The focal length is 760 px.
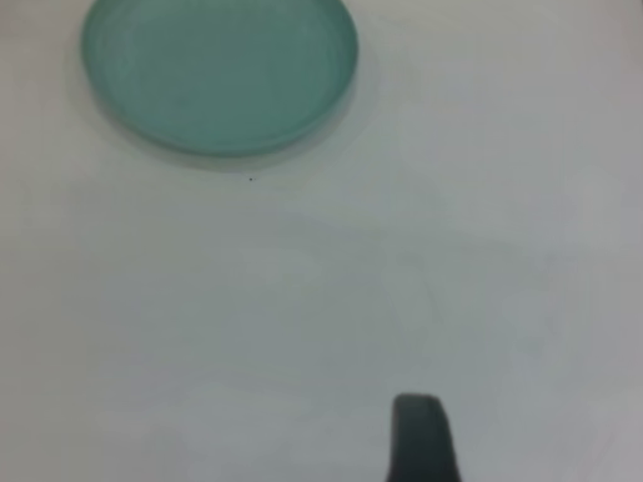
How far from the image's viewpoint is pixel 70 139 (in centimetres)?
52.7

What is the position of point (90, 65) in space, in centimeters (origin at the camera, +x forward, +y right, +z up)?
(54.7, -16.6, 12.6)

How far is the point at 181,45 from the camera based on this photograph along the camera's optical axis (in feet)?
1.882

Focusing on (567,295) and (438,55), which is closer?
(567,295)

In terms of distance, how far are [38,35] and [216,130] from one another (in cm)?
16.4

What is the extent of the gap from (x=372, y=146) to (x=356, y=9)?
0.141m

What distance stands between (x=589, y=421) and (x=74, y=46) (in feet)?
1.453

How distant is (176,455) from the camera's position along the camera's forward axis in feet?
1.378

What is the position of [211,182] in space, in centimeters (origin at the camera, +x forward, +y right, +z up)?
(52.1, -7.6, 4.0)

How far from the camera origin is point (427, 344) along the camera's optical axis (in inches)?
18.67

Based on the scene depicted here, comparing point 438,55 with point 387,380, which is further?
point 438,55

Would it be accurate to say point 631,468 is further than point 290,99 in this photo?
No

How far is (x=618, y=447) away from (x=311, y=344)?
7.43 inches

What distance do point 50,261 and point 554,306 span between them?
0.323 meters

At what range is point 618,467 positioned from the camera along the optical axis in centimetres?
44.5

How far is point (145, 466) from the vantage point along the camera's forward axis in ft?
1.360

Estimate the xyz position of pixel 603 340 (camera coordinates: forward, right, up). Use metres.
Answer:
(0.488, 0.178, -0.063)

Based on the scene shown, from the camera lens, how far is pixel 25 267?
471mm

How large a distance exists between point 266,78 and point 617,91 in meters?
0.274

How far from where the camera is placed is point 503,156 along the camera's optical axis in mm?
560

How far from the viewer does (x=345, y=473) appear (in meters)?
0.425
